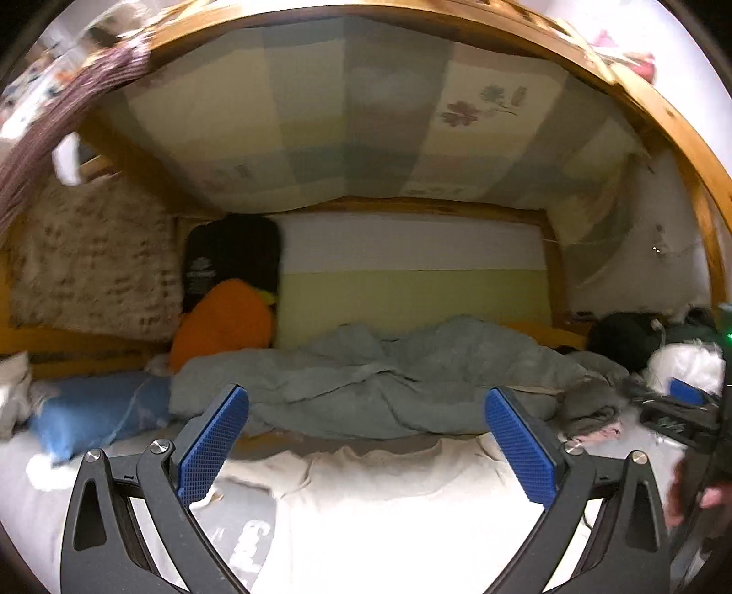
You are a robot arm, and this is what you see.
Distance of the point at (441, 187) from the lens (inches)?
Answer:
Close to 40.7 in.
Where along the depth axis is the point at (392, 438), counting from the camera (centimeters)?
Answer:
I'd say 66.8 cm.
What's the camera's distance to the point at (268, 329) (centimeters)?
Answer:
The camera is 116.7 cm from the point at (268, 329).
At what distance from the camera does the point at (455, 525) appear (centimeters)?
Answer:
It's 27.6 cm away.
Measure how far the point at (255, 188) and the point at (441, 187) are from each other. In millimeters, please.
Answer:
Somewhere around 728 mm.
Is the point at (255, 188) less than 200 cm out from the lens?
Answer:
Yes
